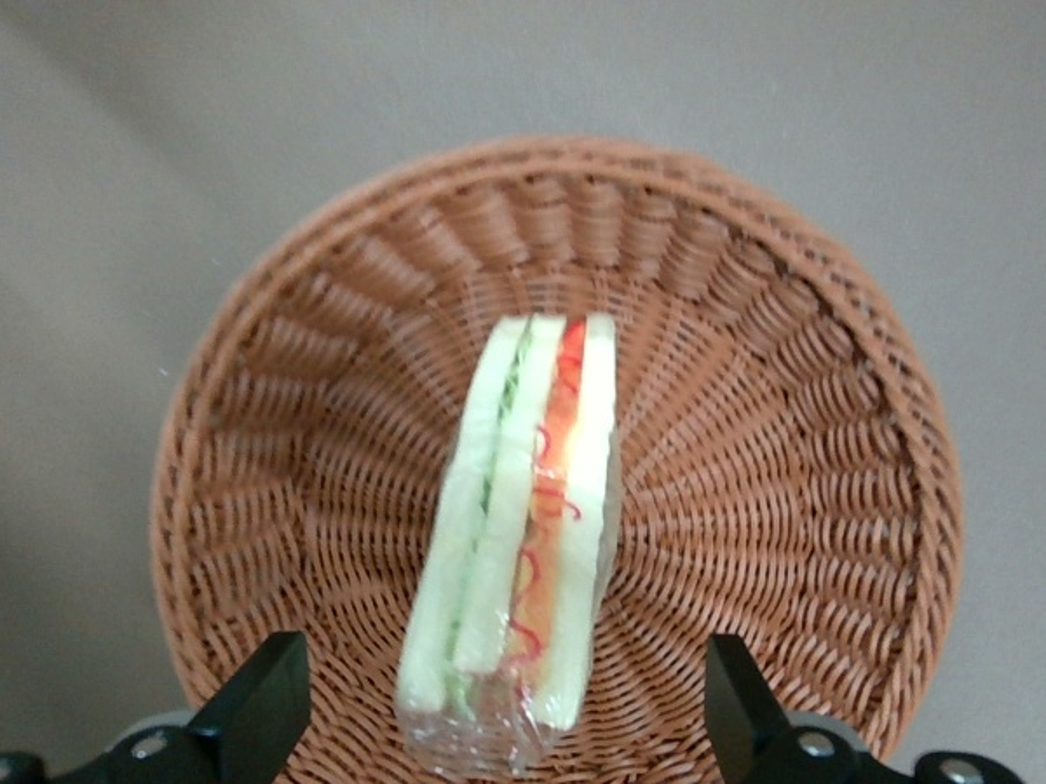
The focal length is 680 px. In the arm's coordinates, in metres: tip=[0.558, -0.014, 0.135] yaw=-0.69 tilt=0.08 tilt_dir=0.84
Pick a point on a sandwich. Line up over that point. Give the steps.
Sandwich: at (518, 532)
Going straight down, the gripper lands at: (516, 619)
Error right in the picture ≈ 0.000 m
Error up in the picture ≈ 0.019 m
Picture right, in the arm's axes = (cos(yaw), sin(yaw)) = (cos(-0.69), sin(-0.69)) = (0.771, -0.637)
Picture up, in the arm's axes = (-sin(yaw), cos(yaw)) = (0.637, 0.771)
Move = error right × picture right + error up × picture up = 0.000 × (0.771, -0.637) + 0.019 × (0.637, 0.771) = (0.012, 0.015) m
Target = tip + move = (0.558, -0.014) + (0.012, 0.015) = (0.570, 0.001) m
Length of the move = √(0.012² + 0.015²) = 0.019 m
Lined up already (within 0.02 m)? 0.019 < 0.02, so yes
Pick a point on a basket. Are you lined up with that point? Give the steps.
Basket: at (794, 438)
Going straight down, the gripper lands at: (516, 619)
Error right in the picture ≈ 0.111 m
Error up in the picture ≈ 0.036 m
Picture right, in the arm's axes = (cos(yaw), sin(yaw)) = (cos(-0.69), sin(-0.69)) = (0.771, -0.637)
Picture up, in the arm's axes = (-sin(yaw), cos(yaw)) = (0.637, 0.771)
Move = error right × picture right + error up × picture up = 0.111 × (0.771, -0.637) + 0.036 × (0.637, 0.771) = (0.109, -0.043) m
Target = tip + move = (0.558, -0.014) + (0.109, -0.043) = (0.667, -0.057) m
Length of the move = √(0.109² + (-0.043)²) = 0.117 m
Lined up (within 0.02 m)? 0.117 ≥ 0.02, so no
